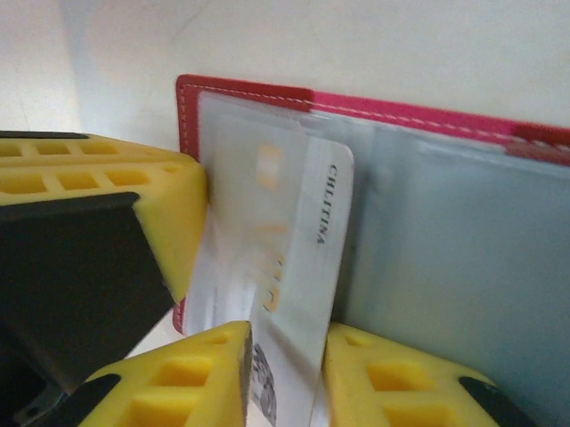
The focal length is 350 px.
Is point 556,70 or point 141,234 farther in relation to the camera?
point 141,234

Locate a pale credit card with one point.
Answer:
[307, 240]

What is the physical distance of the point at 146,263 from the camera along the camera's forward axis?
87 mm

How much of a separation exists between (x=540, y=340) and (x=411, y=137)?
0.044 metres

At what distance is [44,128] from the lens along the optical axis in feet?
0.868

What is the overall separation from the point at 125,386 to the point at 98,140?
0.255 ft

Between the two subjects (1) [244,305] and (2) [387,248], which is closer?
(2) [387,248]

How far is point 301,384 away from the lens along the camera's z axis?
3.51 inches

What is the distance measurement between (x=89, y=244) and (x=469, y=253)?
0.078 m

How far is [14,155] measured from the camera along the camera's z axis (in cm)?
9.6

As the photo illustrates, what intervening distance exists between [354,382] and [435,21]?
6.7 cm

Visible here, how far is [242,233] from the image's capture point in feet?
0.353

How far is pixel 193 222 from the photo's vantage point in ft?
0.344

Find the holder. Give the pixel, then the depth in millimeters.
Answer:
(240, 89), 102 millimeters

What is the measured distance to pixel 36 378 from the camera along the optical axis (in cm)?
9.0

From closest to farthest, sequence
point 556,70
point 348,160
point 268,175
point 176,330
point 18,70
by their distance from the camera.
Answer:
point 556,70, point 348,160, point 268,175, point 176,330, point 18,70

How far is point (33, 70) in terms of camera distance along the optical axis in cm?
25.0

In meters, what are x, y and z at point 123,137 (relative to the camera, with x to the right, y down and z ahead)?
(-0.077, -0.037, 0.168)

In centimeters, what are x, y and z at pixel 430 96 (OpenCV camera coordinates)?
(2.8, -2.3, 6.7)
